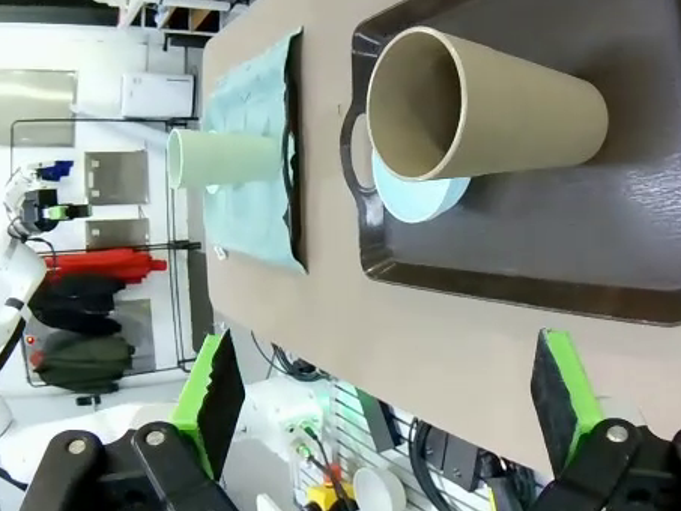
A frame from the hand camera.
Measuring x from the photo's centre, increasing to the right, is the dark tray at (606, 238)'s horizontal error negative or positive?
Positive.
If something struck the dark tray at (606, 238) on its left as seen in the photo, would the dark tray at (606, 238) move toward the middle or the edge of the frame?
The edge.
